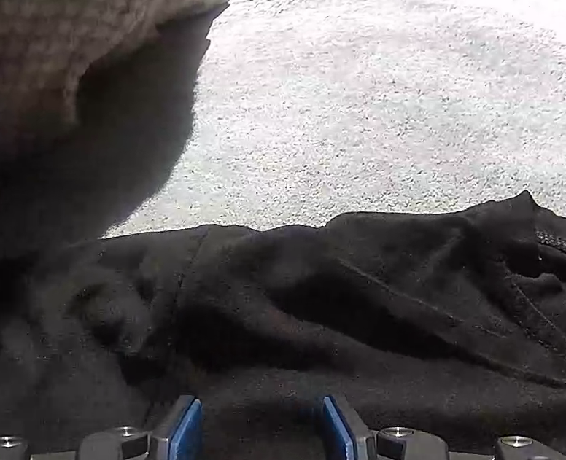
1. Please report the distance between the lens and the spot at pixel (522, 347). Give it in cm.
17.4
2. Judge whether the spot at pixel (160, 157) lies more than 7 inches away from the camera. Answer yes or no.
Yes.
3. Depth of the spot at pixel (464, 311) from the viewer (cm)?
18.8
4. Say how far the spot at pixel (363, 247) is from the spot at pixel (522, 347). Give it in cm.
7.0
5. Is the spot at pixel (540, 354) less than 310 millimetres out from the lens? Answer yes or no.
Yes.
